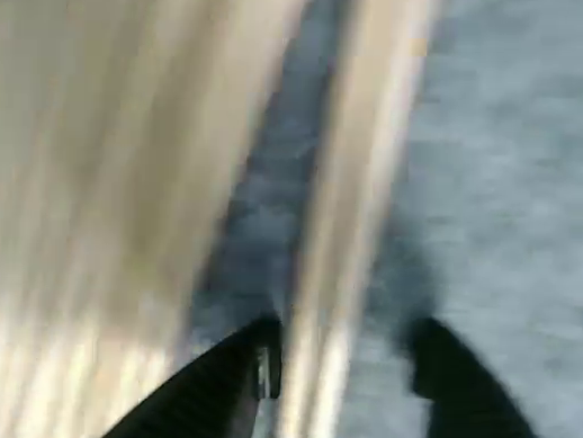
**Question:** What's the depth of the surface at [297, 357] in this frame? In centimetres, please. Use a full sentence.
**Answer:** Relative to the camera, the surface at [297, 357] sits at a depth of 11.2 centimetres.

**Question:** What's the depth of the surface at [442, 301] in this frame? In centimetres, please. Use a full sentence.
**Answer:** Relative to the camera, the surface at [442, 301] sits at a depth of 10.2 centimetres.

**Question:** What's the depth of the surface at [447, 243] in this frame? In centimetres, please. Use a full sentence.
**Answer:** Relative to the camera, the surface at [447, 243] sits at a depth of 9.7 centimetres.

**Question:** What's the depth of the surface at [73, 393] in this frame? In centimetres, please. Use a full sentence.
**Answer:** Relative to the camera, the surface at [73, 393] sits at a depth of 12.1 centimetres.

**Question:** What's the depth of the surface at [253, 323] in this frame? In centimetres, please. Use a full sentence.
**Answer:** Relative to the camera, the surface at [253, 323] sits at a depth of 11.2 centimetres.

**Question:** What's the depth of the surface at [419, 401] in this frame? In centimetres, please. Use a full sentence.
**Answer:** Relative to the camera, the surface at [419, 401] sits at a depth of 11.2 centimetres.

